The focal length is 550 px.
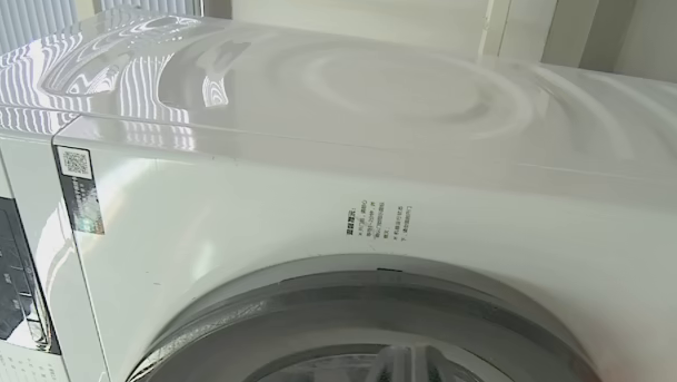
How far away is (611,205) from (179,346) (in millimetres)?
331

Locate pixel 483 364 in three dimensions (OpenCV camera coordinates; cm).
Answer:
(11.5, 14.0, 41.8)

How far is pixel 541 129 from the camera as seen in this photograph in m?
0.48

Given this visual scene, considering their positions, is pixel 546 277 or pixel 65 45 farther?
pixel 65 45

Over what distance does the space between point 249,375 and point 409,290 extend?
0.17m

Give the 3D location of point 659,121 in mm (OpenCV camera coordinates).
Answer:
(322, -71, 533)

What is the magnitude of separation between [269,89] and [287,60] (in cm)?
9.7

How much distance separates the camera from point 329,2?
118.9 centimetres

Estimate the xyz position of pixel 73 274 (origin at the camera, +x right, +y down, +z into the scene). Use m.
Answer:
(-0.208, 0.066, 0.436)

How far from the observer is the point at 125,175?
0.39 metres

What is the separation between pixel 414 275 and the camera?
14.84 inches

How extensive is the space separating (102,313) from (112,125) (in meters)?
0.15

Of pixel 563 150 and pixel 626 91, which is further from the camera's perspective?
pixel 626 91

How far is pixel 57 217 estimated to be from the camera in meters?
0.41

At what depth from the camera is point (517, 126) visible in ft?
1.60

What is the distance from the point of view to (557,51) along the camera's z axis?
3.558 ft

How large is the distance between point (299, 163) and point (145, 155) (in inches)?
4.04

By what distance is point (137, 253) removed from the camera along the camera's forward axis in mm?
417

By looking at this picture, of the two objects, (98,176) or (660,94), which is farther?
(660,94)

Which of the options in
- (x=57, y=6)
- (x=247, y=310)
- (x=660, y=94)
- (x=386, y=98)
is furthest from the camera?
(x=57, y=6)

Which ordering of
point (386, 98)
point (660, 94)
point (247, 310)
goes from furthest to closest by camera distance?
1. point (660, 94)
2. point (386, 98)
3. point (247, 310)

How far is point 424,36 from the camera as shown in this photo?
1194 mm

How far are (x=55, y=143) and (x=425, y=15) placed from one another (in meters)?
0.94
